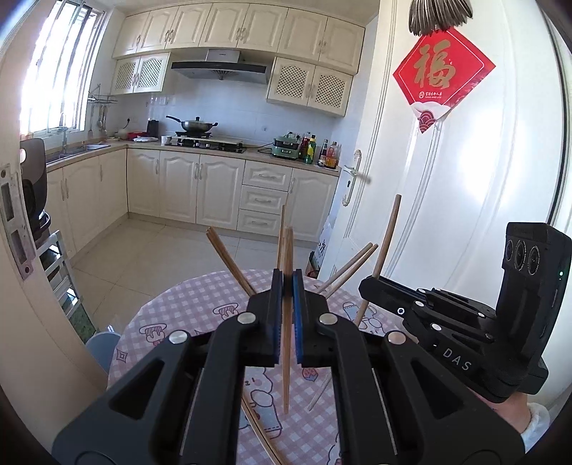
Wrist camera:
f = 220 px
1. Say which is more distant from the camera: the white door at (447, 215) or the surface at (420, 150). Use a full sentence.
When the white door at (447, 215) and the surface at (420, 150) are compared by camera distance, the farther is the surface at (420, 150).
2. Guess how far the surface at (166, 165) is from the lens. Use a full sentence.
From the lens, the surface at (166, 165) is about 1.720 metres away.
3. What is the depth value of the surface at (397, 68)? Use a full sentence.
The scene depth at the surface at (397, 68) is 0.599 metres.
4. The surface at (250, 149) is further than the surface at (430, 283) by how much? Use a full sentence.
In this image, the surface at (250, 149) is behind the surface at (430, 283) by roughly 1.649 metres.
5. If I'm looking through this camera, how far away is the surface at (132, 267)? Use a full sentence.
In this image, the depth of the surface at (132, 267) is roughly 1.294 metres.
